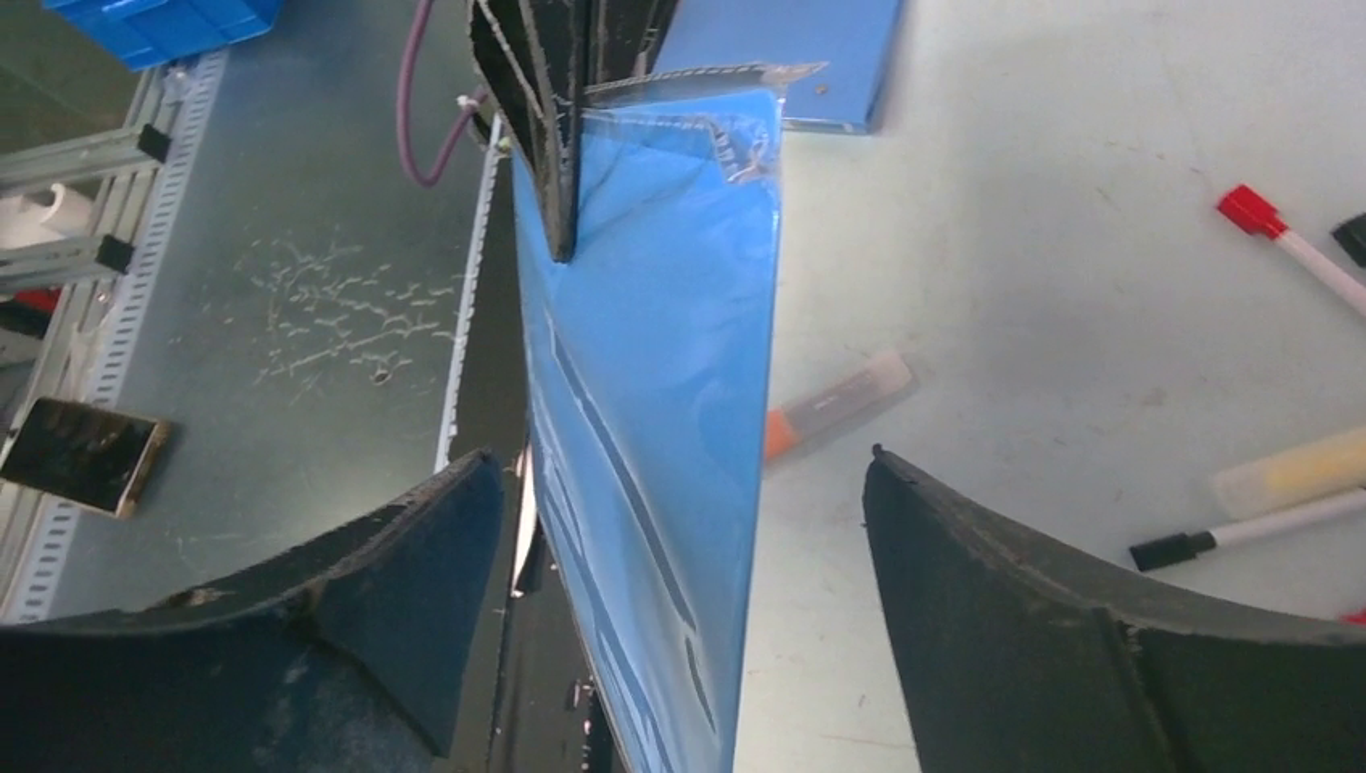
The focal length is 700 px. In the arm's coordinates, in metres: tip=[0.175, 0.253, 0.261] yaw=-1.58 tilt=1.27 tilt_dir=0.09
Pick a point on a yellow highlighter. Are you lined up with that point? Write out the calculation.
Yellow highlighter: at (1312, 471)
Going straight down, the gripper lands at: (681, 465)
Offset right in the picture ≈ 0.229 m
Offset up in the picture ≈ 0.039 m
Picture right, in the arm's axes = (cos(yaw), sin(yaw)) = (cos(-1.58), sin(-1.58)) = (-0.009, -1.000)
Picture up, in the arm's axes = (-sin(yaw), cos(yaw)) = (1.000, -0.009)
Move = offset right × picture right + offset up × picture up = 0.229 × (-0.009, -1.000) + 0.039 × (1.000, -0.009) = (0.037, -0.229) m
Target = tip + move = (0.175, 0.253) + (0.037, -0.229) = (0.212, 0.024) m
Length of the move = √(0.037² + (-0.229)²) = 0.232 m
Lined up (within 0.02 m)? 0.232 ≥ 0.02, so no
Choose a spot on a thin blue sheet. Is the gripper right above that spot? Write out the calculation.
Thin blue sheet: at (646, 318)
Going straight down, the gripper lands at: (681, 465)
Offset right in the picture ≈ -0.001 m
Offset up in the picture ≈ 0.026 m
Picture right, in the arm's axes = (cos(yaw), sin(yaw)) = (cos(-1.58), sin(-1.58)) = (-0.009, -1.000)
Picture up, in the arm's axes = (-sin(yaw), cos(yaw)) = (1.000, -0.009)
Move = offset right × picture right + offset up × picture up = -0.001 × (-0.009, -1.000) + 0.026 × (1.000, -0.009) = (0.026, 0.001) m
Target = tip + move = (0.175, 0.253) + (0.026, 0.001) = (0.201, 0.254) m
Length of the move = √(0.026² + 0.001²) = 0.026 m
Lined up (within 0.02 m)? 0.026 ≥ 0.02, so no
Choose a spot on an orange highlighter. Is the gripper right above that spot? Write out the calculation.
Orange highlighter: at (885, 377)
Going straight down, the gripper lands at: (681, 465)
Offset right in the picture ≈ 0.045 m
Offset up in the picture ≈ 0.106 m
Picture right, in the arm's axes = (cos(yaw), sin(yaw)) = (cos(-1.58), sin(-1.58)) = (-0.009, -1.000)
Picture up, in the arm's axes = (-sin(yaw), cos(yaw)) = (1.000, -0.009)
Move = offset right × picture right + offset up × picture up = 0.045 × (-0.009, -1.000) + 0.106 × (1.000, -0.009) = (0.106, -0.046) m
Target = tip + move = (0.175, 0.253) + (0.106, -0.046) = (0.281, 0.207) m
Length of the move = √(0.106² + (-0.046)²) = 0.116 m
Lined up (within 0.02 m)? 0.116 ≥ 0.02, so no
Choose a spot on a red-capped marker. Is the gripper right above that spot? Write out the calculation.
Red-capped marker: at (1244, 208)
Going straight down, the gripper lands at: (681, 465)
Offset right in the picture ≈ 0.235 m
Offset up in the picture ≈ 0.179 m
Picture right, in the arm's axes = (cos(yaw), sin(yaw)) = (cos(-1.58), sin(-1.58)) = (-0.009, -1.000)
Picture up, in the arm's axes = (-sin(yaw), cos(yaw)) = (1.000, -0.009)
Move = offset right × picture right + offset up × picture up = 0.235 × (-0.009, -1.000) + 0.179 × (1.000, -0.009) = (0.177, -0.237) m
Target = tip + move = (0.175, 0.253) + (0.177, -0.237) = (0.352, 0.016) m
Length of the move = √(0.177² + (-0.237)²) = 0.296 m
Lined up (within 0.02 m)? 0.296 ≥ 0.02, so no
